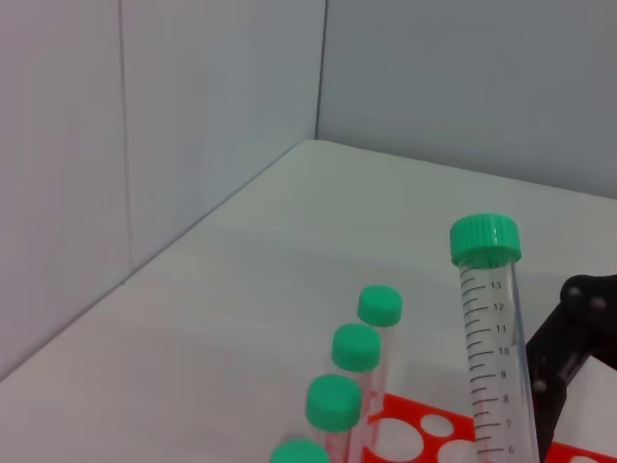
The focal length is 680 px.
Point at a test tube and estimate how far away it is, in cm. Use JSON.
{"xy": [333, 406], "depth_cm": 24.6}
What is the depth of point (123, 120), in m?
0.452
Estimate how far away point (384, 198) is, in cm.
68.3
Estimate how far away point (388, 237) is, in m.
0.610
